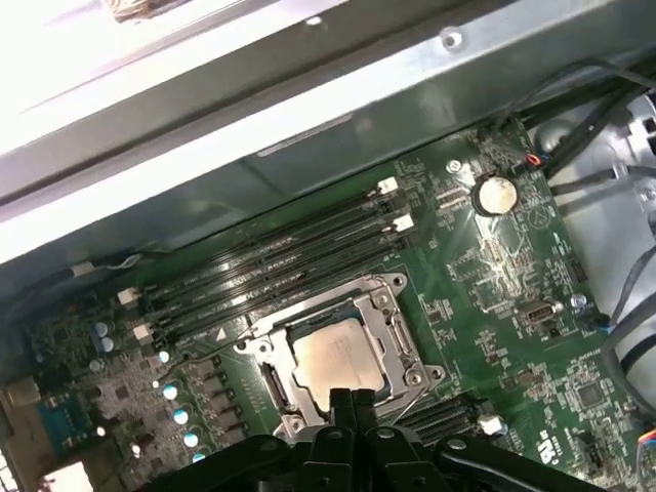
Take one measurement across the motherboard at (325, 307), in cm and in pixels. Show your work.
Real span ≈ 30.0 cm
Endpoints: (61, 307), (596, 309)
Span in the image = √((596 - 61)² + (309 - 307)²) = 535 px
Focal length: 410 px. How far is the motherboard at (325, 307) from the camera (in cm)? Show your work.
Distance = focal length · real span / span in the image = 410 · 30.0 / 535 = 23.0 cm
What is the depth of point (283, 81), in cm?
7.6
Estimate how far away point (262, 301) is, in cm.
22.5
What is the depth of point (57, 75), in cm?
24.8
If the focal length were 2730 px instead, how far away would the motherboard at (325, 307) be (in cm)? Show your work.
Distance = focal length · real span / span in the image = 2730 · 30.0 / 535 = 153.1 cm
